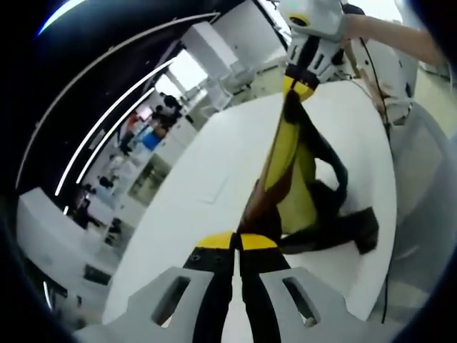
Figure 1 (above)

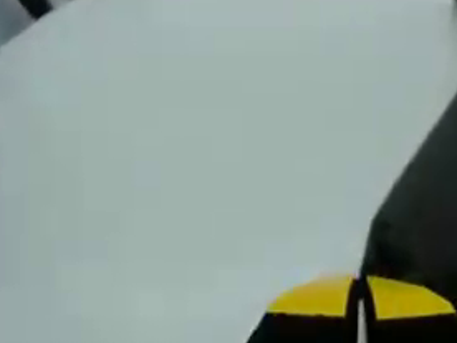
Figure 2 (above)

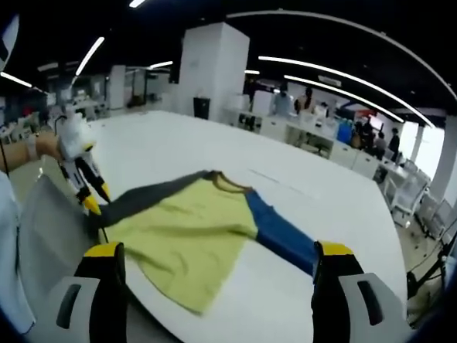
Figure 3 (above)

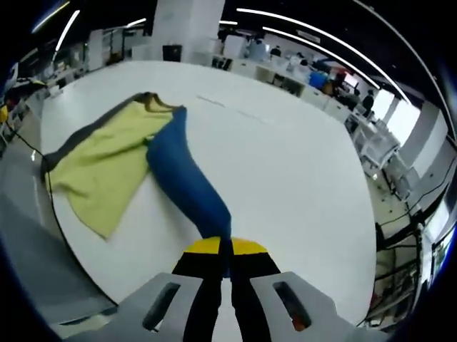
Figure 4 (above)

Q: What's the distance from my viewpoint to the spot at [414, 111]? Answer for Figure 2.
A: 23 centimeters
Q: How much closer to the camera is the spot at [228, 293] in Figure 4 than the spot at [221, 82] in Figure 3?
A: 263 centimeters
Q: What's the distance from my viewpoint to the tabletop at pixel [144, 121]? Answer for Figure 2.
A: 36 centimeters
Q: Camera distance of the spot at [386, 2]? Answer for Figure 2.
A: 34 centimeters
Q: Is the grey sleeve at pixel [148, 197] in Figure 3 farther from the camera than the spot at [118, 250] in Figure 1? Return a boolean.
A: false
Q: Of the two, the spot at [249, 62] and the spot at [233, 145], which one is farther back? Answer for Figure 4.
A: the spot at [249, 62]
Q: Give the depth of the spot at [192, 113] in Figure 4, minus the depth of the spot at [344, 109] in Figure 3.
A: -424 centimeters
